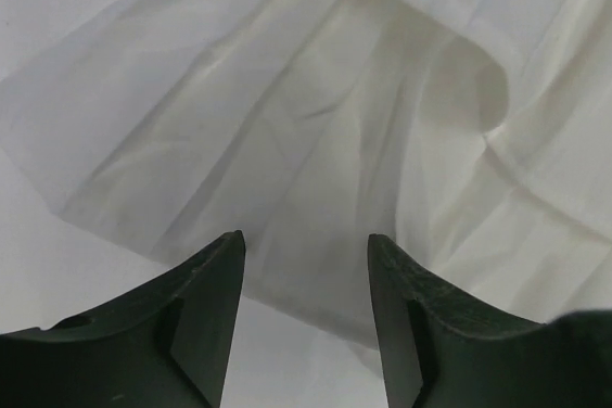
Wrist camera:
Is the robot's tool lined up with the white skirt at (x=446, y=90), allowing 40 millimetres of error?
nope
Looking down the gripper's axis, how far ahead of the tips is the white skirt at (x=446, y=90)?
1.9 inches
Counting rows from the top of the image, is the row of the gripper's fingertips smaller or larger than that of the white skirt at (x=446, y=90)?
larger
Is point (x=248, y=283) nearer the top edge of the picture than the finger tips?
nope
